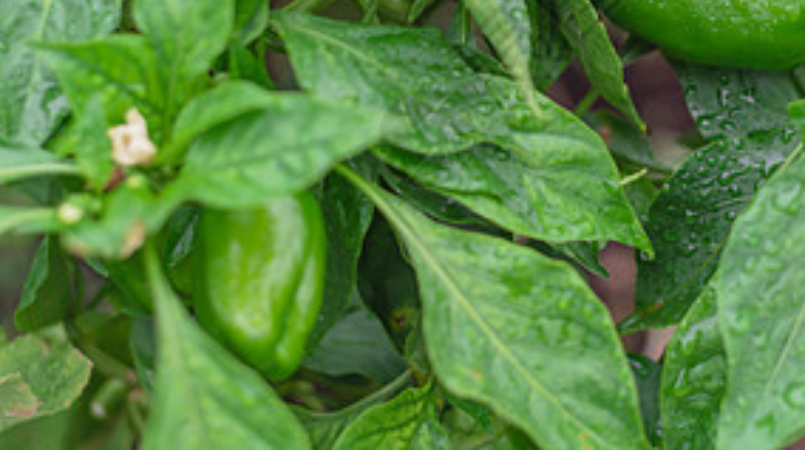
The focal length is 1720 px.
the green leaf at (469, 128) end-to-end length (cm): 13.7
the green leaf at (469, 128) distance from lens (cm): 53.6
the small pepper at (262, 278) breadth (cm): 3.6
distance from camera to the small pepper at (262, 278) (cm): 49.6
